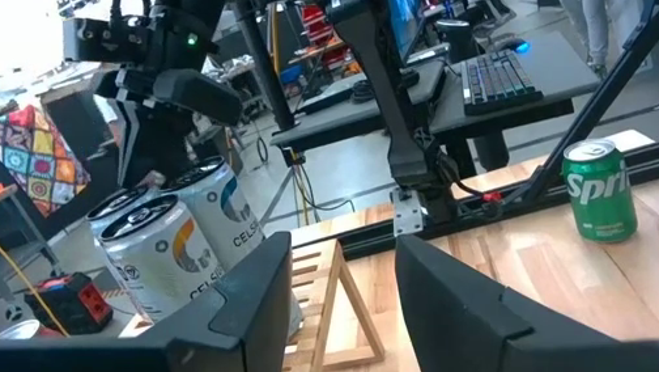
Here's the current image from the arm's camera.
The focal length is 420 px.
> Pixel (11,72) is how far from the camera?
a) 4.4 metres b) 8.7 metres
a)
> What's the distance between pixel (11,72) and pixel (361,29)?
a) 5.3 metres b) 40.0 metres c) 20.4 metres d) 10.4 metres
a)
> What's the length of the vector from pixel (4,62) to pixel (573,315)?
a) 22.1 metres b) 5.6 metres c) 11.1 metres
b)
